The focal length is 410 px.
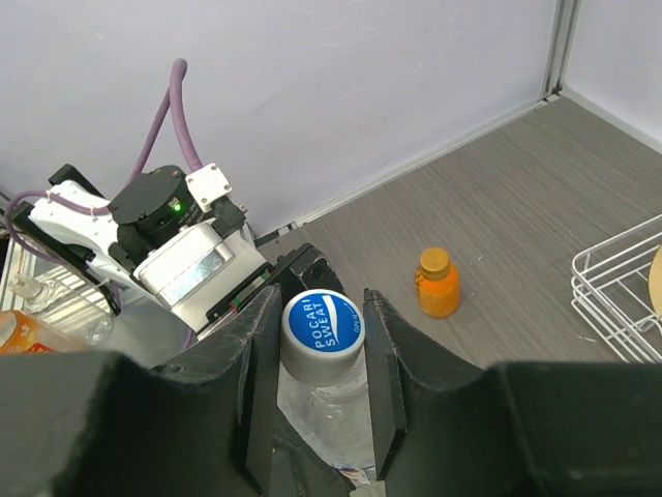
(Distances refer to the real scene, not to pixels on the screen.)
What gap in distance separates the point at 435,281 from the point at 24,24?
602 mm

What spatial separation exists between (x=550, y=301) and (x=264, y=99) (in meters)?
0.541

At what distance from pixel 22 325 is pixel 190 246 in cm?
59.9

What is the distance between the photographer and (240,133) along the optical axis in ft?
2.276

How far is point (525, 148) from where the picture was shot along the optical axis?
76.1 cm

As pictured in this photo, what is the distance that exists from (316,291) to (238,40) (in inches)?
22.38

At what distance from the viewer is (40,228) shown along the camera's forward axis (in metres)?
0.460

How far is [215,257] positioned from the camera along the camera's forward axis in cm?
19.3

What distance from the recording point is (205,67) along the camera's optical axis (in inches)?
23.50

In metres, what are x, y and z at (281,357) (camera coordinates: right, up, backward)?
(-0.017, -0.036, -0.133)

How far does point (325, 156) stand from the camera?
2.612ft

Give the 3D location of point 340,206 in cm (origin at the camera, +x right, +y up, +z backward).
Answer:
(1.6, 8.1, -79.6)

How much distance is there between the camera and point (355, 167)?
0.841 meters

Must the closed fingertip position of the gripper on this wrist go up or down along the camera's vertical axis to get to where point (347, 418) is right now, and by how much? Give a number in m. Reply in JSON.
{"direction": "down", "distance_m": 0.056}

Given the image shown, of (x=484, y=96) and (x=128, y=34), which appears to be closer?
(x=128, y=34)

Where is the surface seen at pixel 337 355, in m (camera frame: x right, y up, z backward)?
(0.002, -0.033, -0.124)

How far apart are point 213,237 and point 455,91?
742mm

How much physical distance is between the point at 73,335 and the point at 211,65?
0.530 meters

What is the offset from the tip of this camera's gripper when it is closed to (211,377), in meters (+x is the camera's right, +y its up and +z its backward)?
(-0.017, -0.003, 0.084)

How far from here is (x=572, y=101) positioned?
80.3 centimetres

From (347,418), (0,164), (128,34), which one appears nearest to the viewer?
(347,418)

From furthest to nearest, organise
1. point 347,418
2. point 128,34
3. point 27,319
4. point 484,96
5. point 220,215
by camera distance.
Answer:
point 484,96, point 27,319, point 128,34, point 220,215, point 347,418

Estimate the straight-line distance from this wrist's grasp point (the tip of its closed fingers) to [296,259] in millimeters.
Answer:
91

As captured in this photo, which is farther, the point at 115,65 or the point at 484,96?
the point at 484,96

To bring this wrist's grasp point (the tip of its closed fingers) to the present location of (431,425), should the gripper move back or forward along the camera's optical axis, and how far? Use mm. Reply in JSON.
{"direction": "back", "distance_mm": 94}

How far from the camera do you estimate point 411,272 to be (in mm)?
667

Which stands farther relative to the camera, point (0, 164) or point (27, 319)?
point (27, 319)
